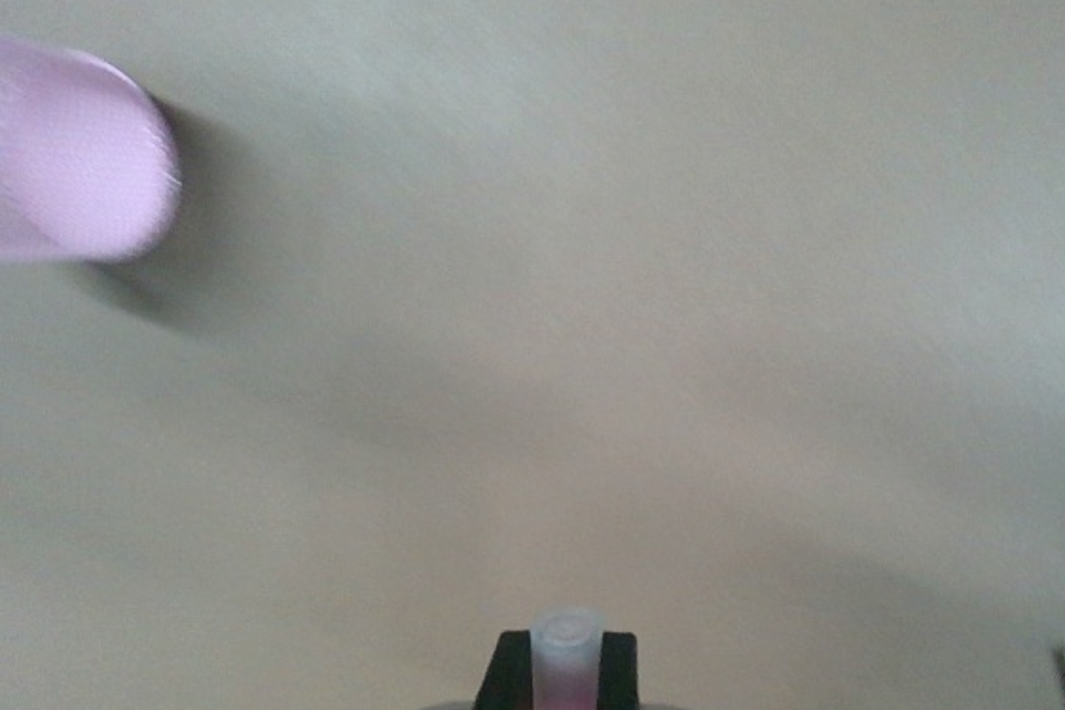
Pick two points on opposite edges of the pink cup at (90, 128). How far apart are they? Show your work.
True span: about 8.1 cm
Endpoints: (90, 55), (90, 260)
Span in the image = 260 - 55 = 205 px
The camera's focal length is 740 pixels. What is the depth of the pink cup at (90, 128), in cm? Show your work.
Depth = focal length * true span / span in the image = 740 * 8.1 / 205 = 29.2 cm
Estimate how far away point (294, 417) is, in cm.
32.7
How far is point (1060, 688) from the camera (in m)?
0.308
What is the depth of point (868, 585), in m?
0.308
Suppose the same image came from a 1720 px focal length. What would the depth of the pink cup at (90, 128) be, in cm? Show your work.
Depth = focal length * true span / span in the image = 1720 * 8.1 / 205 = 68.0 cm
